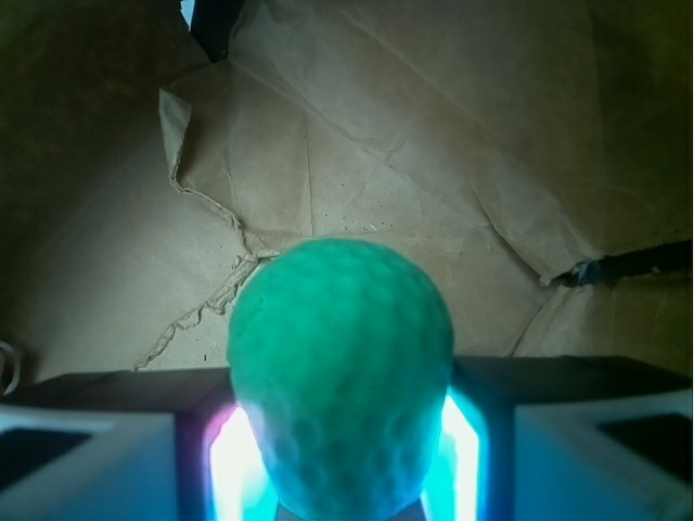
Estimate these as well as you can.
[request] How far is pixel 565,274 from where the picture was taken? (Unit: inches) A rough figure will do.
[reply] It's 4 inches away.
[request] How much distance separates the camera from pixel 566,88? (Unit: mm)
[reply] It's about 80 millimetres away.
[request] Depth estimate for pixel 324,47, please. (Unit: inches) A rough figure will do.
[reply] It's roughly 5 inches from the lens.
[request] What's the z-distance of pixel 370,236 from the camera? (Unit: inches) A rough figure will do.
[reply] About 5 inches from the camera.
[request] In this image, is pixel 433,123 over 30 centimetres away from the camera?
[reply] no
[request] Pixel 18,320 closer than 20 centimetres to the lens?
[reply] yes
